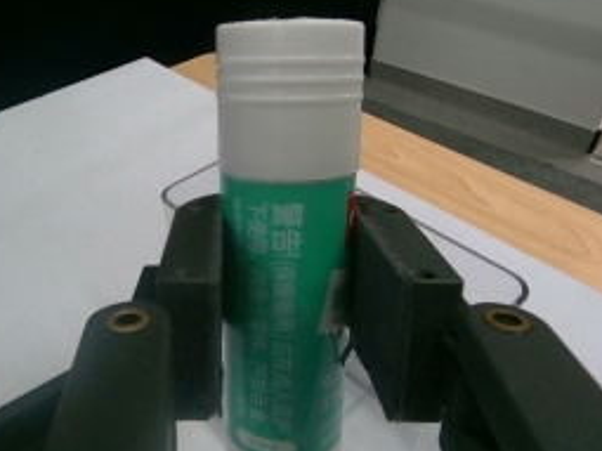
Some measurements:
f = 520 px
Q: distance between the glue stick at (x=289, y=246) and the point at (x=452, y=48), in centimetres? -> 175.5
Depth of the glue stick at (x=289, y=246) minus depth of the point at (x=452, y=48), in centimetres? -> -159.1
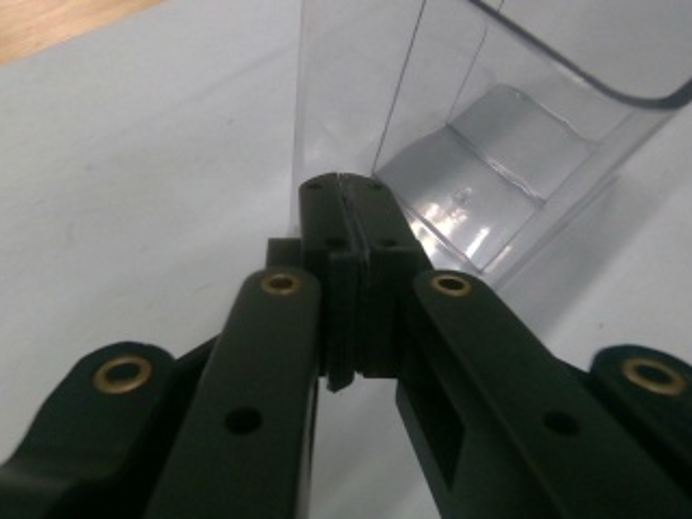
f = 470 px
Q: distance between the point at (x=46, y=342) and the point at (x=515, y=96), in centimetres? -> 19.9
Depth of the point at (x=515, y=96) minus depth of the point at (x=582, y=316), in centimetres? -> 4.9
